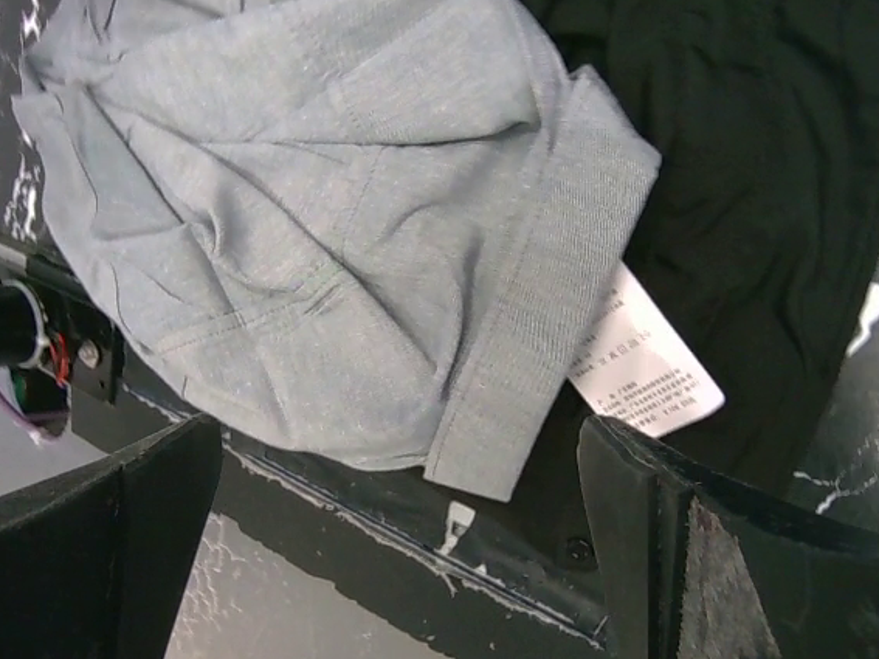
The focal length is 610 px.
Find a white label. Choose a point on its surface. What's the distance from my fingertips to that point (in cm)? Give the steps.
Where the fingertips would meet: pixel (398, 426), depth ≈ 14.9 cm
White label: pixel (639, 376), depth ≈ 23.2 cm
Forward = object depth − fingertip depth = 23.2 − 14.9 = 8.3 cm
Right of the fingertips ≈ 8.7 cm
Down from the fingertips ≈ -1.0 cm
Distance = √(forward² + right² + down²) = √(8.3² + 8.7² + (-1.0)²) = 12.1 cm
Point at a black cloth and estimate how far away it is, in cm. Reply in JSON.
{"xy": [763, 84], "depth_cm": 20.3}
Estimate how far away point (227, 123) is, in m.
0.29
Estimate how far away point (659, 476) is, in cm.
10.1
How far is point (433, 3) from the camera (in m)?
0.24
